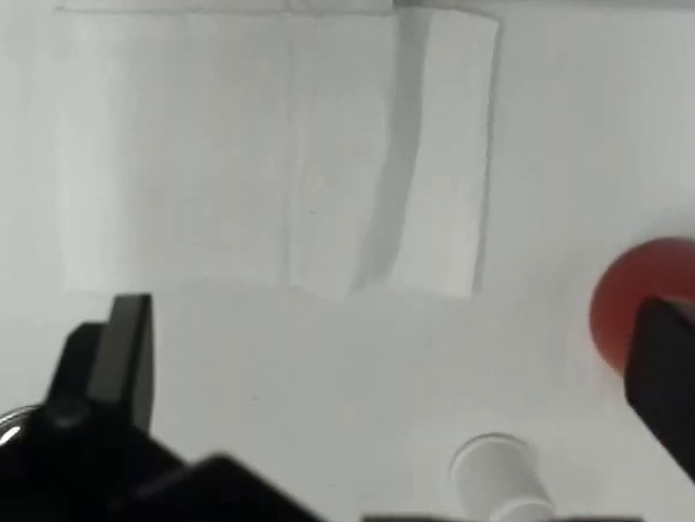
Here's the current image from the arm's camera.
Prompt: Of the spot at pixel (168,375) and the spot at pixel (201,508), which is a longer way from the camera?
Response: The spot at pixel (168,375)

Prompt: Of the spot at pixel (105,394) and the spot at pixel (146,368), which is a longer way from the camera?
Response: The spot at pixel (146,368)

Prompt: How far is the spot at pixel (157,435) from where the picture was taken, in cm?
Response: Roughly 45.7 centimeters

